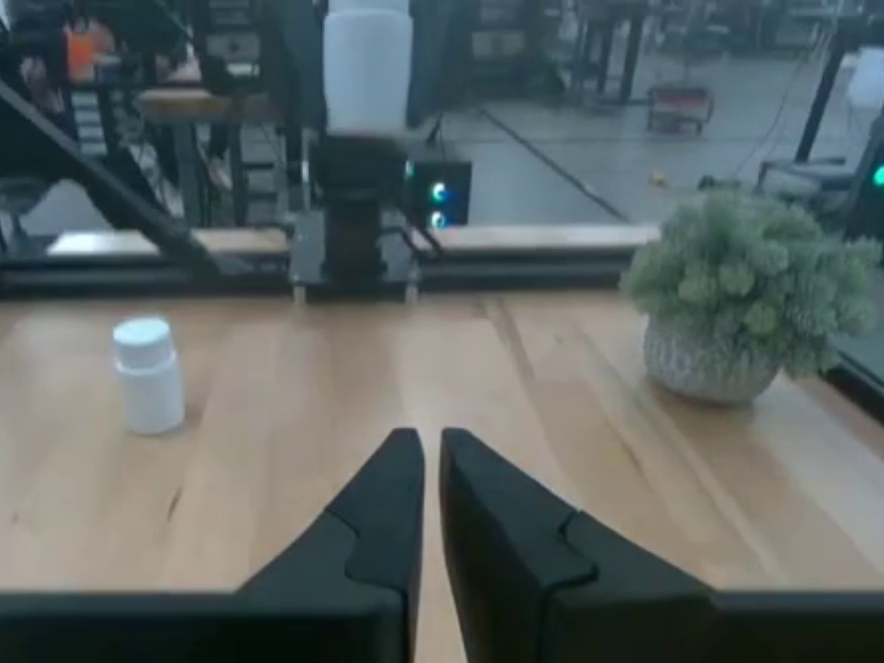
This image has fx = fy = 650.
If your gaze crosses the photo side to side and lands on the white bottle cap located at x=144, y=335 earlier than the plant, which edge is it heading toward, right or left? Answer in JSON.
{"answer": "right"}
Looking from the camera, where would a wedge on the plant stop it from drifting sideways into the white bottle cap located at x=144, y=335, right or left? Answer in JSON.
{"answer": "left"}
